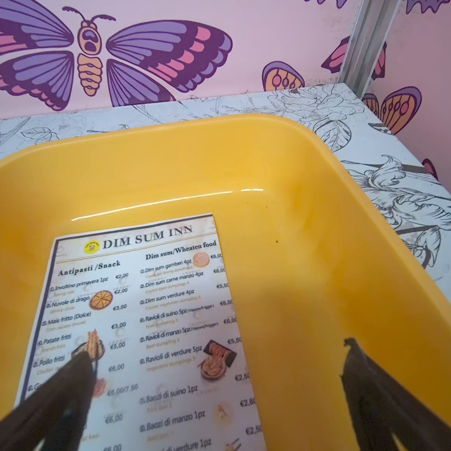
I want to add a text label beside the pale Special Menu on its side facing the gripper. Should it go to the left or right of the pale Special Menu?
Right.
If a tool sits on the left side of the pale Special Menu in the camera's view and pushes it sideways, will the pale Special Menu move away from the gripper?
No.
